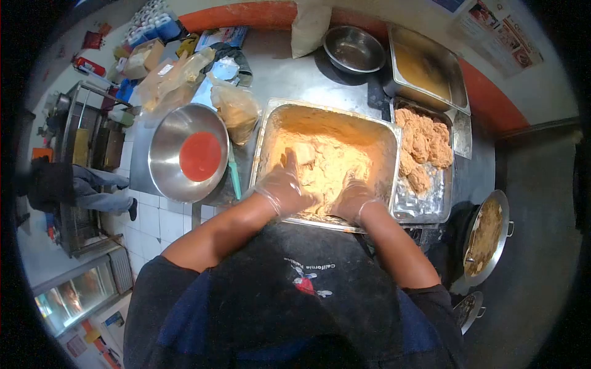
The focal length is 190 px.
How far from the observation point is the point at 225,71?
0.449 m

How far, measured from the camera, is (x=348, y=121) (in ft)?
1.359

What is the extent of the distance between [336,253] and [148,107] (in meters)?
0.728

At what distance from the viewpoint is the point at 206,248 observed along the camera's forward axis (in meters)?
0.263

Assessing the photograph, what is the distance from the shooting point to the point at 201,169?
1.643 ft

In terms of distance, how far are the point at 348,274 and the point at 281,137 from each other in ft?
1.292

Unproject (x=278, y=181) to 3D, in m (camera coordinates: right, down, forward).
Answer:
(-0.045, -0.009, 0.370)

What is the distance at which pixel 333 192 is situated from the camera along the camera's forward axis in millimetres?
450

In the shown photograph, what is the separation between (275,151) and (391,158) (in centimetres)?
29.9

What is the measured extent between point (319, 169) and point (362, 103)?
26.9 cm

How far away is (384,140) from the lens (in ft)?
1.414

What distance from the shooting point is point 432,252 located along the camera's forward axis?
2.353ft

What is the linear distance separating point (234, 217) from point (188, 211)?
130.7cm

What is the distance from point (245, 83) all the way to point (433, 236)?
3.259 feet

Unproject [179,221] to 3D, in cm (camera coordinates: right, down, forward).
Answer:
(-102.8, 30.2, 132.4)

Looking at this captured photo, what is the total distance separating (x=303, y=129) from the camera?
0.517m

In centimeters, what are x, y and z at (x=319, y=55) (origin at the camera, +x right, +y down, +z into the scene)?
(6.0, -43.4, 51.8)

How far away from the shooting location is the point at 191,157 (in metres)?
0.501
